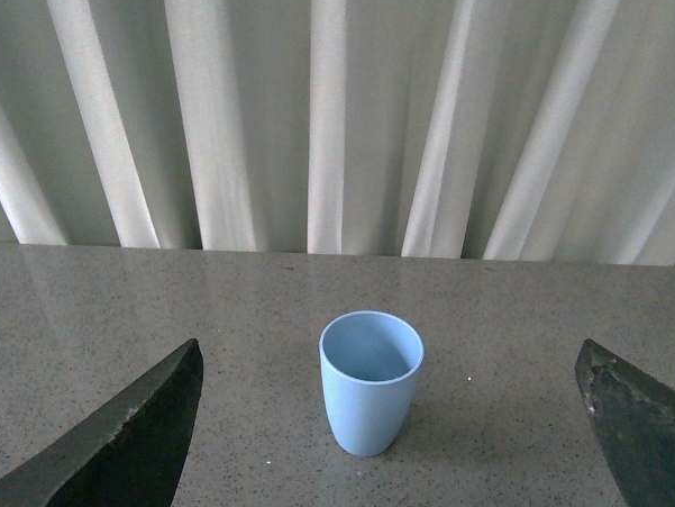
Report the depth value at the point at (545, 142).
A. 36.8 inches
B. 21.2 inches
B
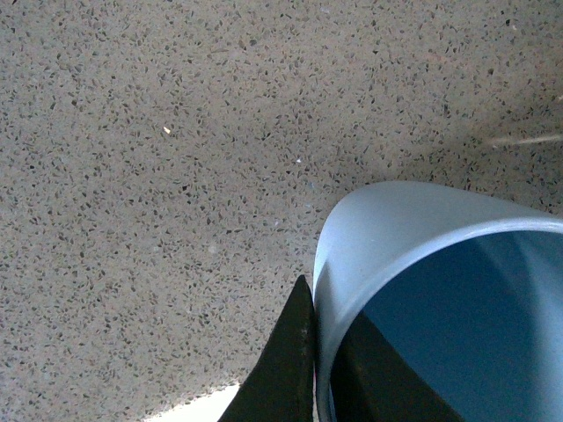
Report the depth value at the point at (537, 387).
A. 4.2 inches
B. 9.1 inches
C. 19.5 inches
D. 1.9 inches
A
